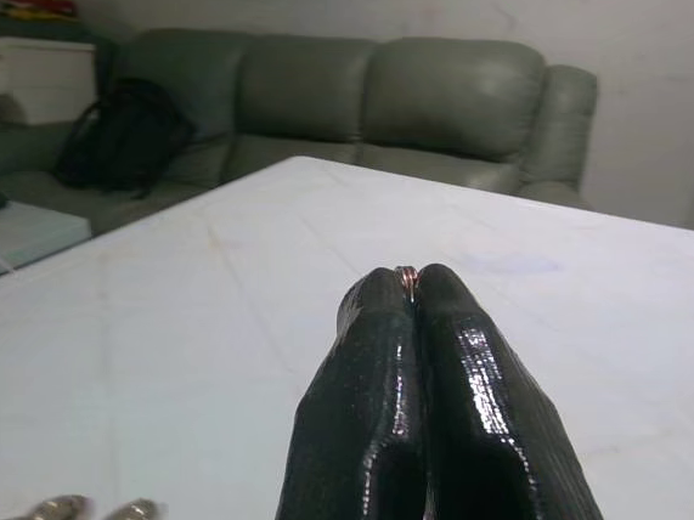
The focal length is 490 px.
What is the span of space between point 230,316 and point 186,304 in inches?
1.64

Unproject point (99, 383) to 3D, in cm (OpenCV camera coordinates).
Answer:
(-15.8, 7.8, 32.0)

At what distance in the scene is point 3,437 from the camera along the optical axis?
0.274 m

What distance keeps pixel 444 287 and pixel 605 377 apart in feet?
1.071

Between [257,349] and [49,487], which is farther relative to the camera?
[257,349]

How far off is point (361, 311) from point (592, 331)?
1.292 feet

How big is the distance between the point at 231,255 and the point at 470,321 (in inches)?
17.82

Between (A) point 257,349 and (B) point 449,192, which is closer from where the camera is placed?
(A) point 257,349

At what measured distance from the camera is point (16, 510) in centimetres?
23.3

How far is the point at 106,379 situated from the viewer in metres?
0.322

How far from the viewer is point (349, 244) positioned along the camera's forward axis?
54.7 cm

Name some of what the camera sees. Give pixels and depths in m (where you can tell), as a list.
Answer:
- keys [77,519]: 0.229 m
- ring [405,271]

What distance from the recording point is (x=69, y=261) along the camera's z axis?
474mm

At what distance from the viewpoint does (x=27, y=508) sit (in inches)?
9.24

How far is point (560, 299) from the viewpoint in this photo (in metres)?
0.460

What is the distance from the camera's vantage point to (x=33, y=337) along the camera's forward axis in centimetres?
36.2

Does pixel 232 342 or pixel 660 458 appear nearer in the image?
pixel 660 458

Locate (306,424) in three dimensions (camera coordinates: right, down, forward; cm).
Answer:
(-0.5, 2.1, 6.2)
